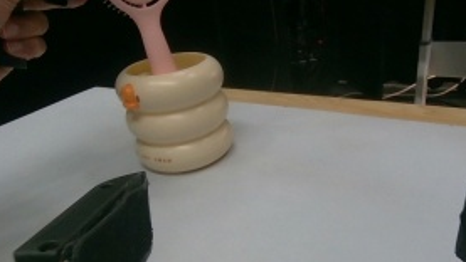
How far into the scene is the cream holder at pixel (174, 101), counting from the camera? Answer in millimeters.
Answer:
Maybe 321 millimeters.
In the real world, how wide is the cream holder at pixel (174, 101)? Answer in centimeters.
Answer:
Close to 9.7 centimeters.
